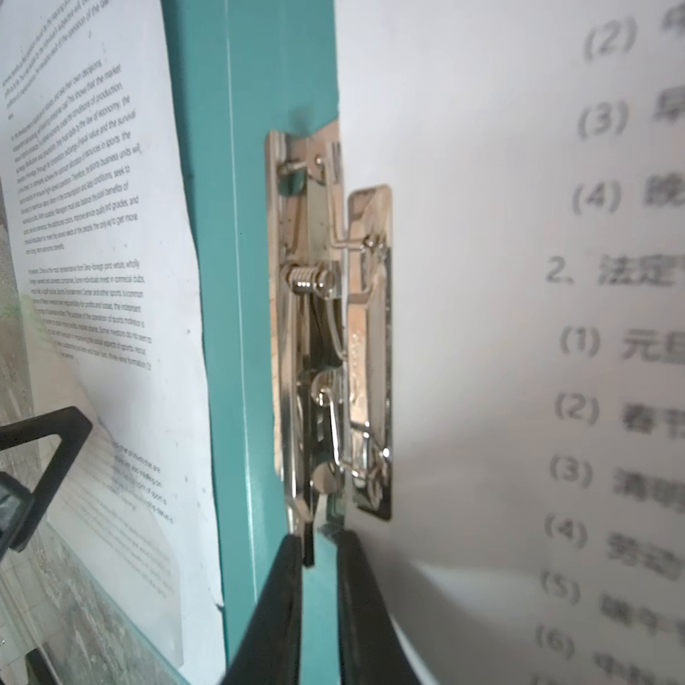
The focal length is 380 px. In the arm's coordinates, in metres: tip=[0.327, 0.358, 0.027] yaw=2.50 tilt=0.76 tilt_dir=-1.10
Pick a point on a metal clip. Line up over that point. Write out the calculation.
Metal clip: pixel (329, 332)
Going straight down, the gripper lands at: (329, 539)
Gap right in the picture ≈ 0.000 m
Gap up in the picture ≈ 0.051 m
Picture right, in the arm's axes = (cos(yaw), sin(yaw)) = (cos(2.50), sin(2.50)) = (-0.801, 0.598)
Picture up, in the arm's axes = (-sin(yaw), cos(yaw)) = (-0.598, -0.801)
Move = gap right · picture right + gap up · picture up = 0.000 · (-0.801, 0.598) + 0.051 · (-0.598, -0.801) = (-0.030, -0.041) m
Target = tip + move = (0.327, 0.358) + (-0.030, -0.041) = (0.297, 0.317) m
Length of the move = √((-0.030)² + (-0.041)²) = 0.051 m
Lined up to begin with (within 0.02 m)? 0.051 ≥ 0.02, so no
